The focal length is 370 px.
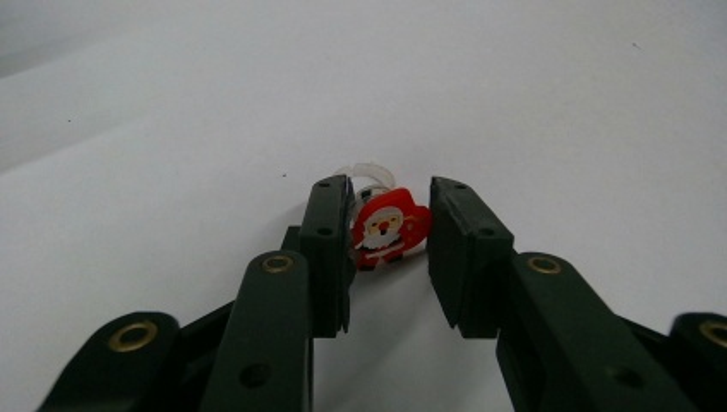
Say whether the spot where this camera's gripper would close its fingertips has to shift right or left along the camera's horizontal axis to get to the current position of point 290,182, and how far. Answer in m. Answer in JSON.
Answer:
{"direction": "left", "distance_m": 0.033}

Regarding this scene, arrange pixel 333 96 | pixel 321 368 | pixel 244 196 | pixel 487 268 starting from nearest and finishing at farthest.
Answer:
pixel 487 268, pixel 321 368, pixel 244 196, pixel 333 96

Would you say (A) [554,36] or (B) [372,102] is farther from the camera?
(A) [554,36]

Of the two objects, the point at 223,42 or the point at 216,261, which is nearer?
the point at 216,261

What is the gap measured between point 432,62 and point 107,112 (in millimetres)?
121

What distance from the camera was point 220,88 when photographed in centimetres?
13.6

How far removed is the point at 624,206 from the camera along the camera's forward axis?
0.409 feet

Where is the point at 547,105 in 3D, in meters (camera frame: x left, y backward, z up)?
(-0.071, -0.143, 0.039)

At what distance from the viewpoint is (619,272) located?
0.113 metres

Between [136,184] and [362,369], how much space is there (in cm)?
8.8

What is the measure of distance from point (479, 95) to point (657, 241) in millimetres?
78

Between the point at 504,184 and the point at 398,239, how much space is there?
5.4cm

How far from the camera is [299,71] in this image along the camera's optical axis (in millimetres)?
142

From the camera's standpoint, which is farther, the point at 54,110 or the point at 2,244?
the point at 54,110

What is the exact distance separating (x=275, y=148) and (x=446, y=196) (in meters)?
0.065

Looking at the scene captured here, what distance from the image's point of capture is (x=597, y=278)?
11.2cm

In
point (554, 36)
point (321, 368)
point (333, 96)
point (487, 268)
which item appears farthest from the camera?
point (554, 36)

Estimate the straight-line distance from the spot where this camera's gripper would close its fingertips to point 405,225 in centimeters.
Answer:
2.3

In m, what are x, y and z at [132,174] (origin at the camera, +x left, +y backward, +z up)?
(0.073, -0.117, 0.010)

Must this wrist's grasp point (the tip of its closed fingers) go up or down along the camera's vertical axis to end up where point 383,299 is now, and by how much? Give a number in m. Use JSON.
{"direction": "down", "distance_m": 0.024}

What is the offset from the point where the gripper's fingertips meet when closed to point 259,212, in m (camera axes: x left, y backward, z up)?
(0.042, -0.003, 0.000)

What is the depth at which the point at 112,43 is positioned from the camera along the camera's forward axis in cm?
14.2

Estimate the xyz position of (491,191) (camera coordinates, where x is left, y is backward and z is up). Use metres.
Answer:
(-0.042, -0.123, 0.005)

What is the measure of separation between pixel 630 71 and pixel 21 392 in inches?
9.05

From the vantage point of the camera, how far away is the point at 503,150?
13.2 cm

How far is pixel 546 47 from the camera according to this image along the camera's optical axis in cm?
15.9

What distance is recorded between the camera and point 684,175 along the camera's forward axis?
133mm
